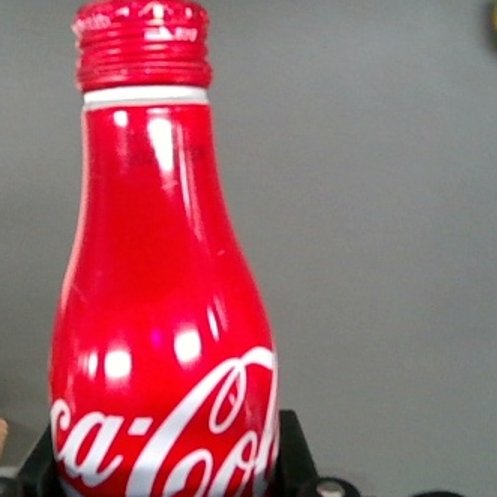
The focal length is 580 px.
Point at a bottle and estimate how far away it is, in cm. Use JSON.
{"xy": [162, 373], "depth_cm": 11.2}
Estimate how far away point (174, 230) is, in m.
0.116
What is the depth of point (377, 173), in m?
0.507
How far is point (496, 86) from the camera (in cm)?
48.9
